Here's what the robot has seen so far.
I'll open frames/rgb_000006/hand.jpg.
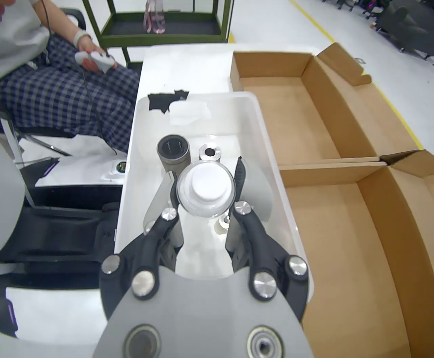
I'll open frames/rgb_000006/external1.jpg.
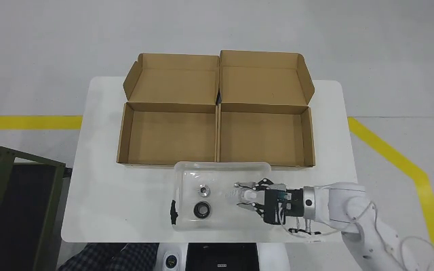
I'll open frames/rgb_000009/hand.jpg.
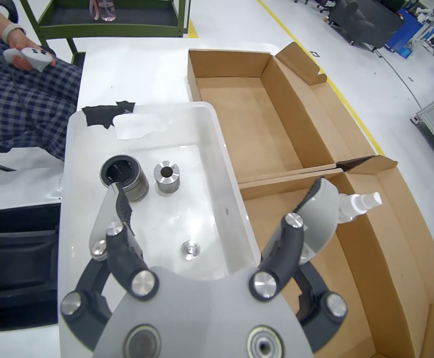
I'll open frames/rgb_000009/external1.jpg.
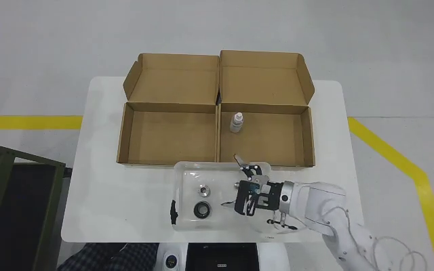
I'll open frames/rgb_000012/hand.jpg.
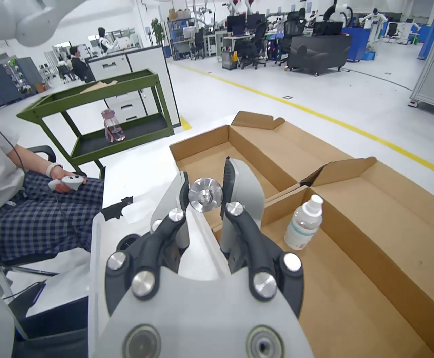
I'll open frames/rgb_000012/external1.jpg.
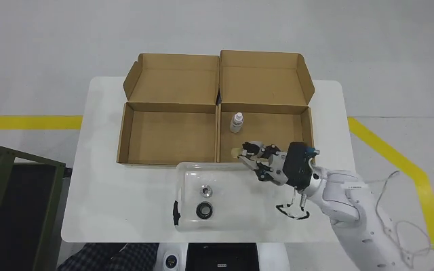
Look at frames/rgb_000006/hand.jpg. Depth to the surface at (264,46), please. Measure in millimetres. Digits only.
521
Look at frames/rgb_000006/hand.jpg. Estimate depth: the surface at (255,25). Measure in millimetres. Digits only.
1957
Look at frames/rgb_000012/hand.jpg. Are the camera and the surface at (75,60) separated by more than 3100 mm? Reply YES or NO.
YES
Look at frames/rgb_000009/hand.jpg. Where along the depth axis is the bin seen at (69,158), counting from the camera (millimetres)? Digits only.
187
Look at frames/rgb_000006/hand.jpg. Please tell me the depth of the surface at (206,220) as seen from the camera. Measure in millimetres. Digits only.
274
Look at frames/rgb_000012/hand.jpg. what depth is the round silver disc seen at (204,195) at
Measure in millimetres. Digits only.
110
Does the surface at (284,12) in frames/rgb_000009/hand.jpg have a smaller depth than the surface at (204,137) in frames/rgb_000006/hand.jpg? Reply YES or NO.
NO
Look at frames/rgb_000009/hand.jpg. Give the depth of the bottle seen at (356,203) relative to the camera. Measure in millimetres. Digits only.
187
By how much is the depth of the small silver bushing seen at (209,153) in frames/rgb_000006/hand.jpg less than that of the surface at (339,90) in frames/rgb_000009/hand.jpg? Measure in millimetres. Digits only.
1369
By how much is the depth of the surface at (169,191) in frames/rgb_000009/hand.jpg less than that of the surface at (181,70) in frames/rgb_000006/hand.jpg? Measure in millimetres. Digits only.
185
